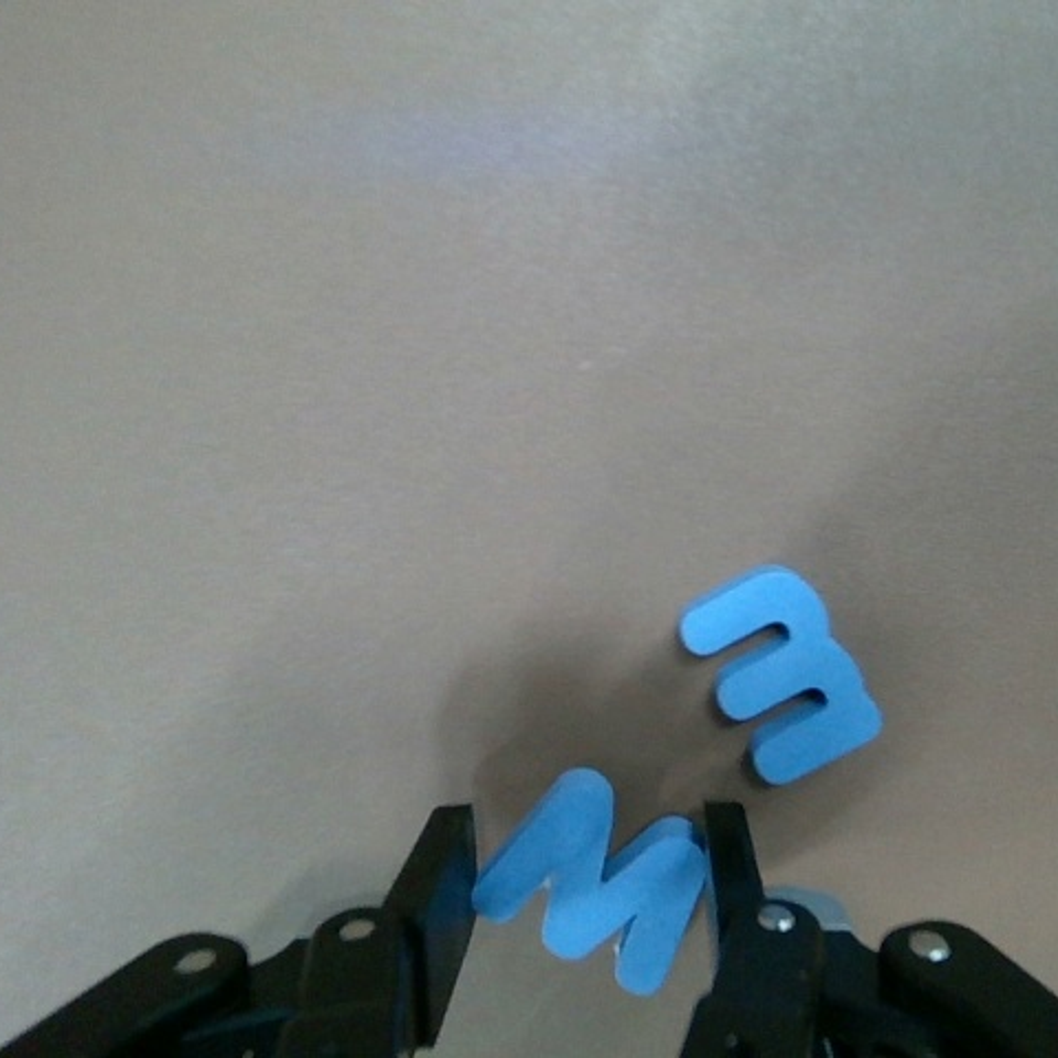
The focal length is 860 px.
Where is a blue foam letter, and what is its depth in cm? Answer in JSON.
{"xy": [642, 893], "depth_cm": 14.3}
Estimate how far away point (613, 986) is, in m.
0.167
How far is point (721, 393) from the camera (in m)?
0.150
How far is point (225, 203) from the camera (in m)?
0.144
